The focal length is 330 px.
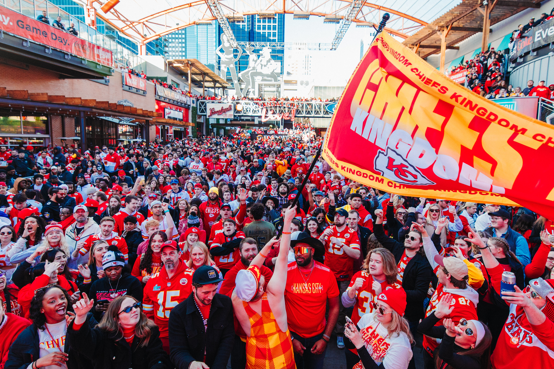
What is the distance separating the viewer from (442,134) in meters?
2.49

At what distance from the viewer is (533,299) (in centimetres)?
265

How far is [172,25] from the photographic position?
40.4 metres

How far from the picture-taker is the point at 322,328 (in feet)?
11.3

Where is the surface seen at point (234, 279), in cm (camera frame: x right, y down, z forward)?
(-47, 105, 367)

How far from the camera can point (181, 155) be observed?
16.8 metres

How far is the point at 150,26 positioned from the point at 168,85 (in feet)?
30.7

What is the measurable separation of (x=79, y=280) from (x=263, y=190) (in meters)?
4.50

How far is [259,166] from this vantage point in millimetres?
13553

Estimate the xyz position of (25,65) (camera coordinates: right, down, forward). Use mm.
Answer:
(-13513, -6420, 17422)

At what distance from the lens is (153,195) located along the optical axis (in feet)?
23.9

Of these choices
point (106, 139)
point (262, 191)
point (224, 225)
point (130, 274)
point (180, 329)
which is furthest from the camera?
point (106, 139)

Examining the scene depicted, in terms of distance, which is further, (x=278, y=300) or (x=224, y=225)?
(x=224, y=225)

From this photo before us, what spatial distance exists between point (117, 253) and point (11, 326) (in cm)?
107

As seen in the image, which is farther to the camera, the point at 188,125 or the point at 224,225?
the point at 188,125

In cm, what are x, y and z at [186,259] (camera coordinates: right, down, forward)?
(-113, 93, 412)

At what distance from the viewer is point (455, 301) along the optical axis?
2.88 metres

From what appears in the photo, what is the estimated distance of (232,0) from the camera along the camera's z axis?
121ft

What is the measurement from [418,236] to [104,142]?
87.0 ft

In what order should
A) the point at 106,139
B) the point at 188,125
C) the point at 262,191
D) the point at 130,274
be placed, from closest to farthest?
the point at 130,274 → the point at 262,191 → the point at 106,139 → the point at 188,125

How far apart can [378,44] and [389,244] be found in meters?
3.13

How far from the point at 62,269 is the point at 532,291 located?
15.0 feet

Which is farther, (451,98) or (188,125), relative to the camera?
(188,125)
